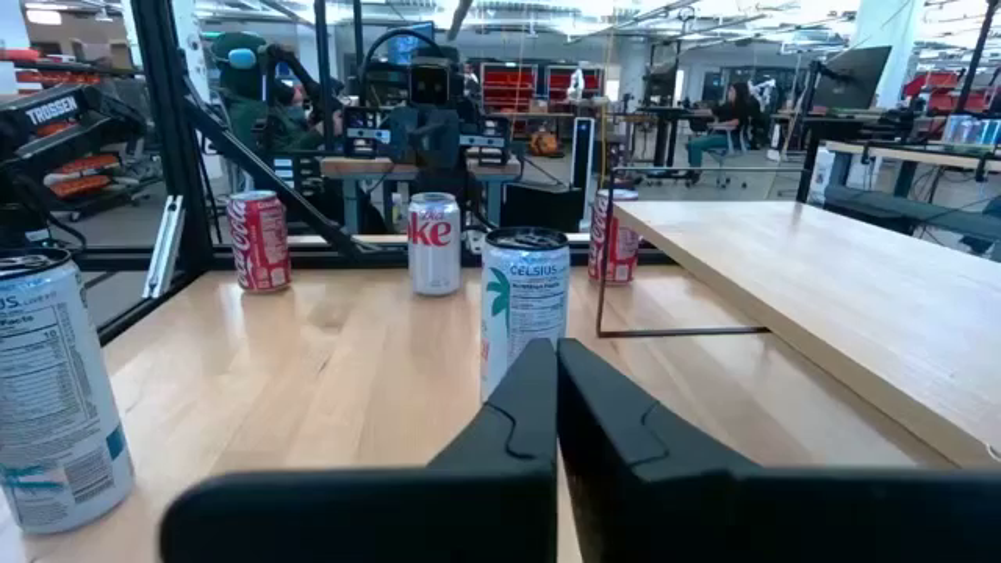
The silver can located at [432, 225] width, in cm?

6.3 cm

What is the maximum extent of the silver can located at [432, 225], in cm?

12.6 cm

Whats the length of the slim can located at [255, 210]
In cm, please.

12.5 cm

